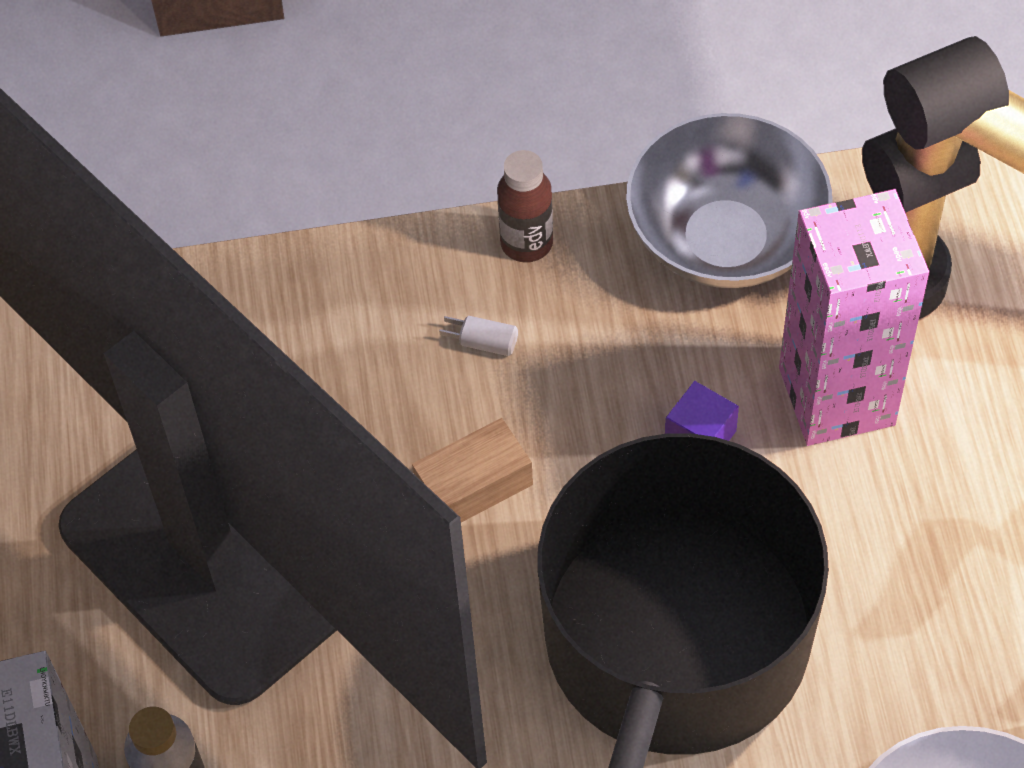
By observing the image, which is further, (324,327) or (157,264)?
(324,327)

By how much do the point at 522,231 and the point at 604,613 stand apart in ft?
1.054

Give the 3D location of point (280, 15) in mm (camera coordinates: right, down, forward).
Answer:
(-310, -494, 3129)

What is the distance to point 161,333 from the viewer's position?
1475 mm

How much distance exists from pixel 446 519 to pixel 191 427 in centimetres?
32.8

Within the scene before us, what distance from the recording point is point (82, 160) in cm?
303.0

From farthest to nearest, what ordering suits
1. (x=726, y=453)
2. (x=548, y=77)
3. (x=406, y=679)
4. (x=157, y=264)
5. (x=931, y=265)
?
1. (x=548, y=77)
2. (x=931, y=265)
3. (x=726, y=453)
4. (x=406, y=679)
5. (x=157, y=264)

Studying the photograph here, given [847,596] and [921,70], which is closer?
[921,70]

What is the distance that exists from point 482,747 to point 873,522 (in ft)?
1.240

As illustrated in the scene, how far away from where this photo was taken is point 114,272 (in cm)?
146.8

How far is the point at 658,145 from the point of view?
73.46 inches

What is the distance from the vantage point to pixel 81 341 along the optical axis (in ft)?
5.453

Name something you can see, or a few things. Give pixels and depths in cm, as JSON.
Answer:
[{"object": "box", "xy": [851, 316], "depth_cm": 162.9}, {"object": "monitor", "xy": [229, 464], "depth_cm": 155.7}]

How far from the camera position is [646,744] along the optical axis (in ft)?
5.030

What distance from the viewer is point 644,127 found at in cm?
302.9

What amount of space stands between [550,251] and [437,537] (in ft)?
2.031

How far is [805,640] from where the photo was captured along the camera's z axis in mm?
1581

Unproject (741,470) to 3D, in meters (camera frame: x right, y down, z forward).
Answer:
(0.164, 0.062, 1.670)
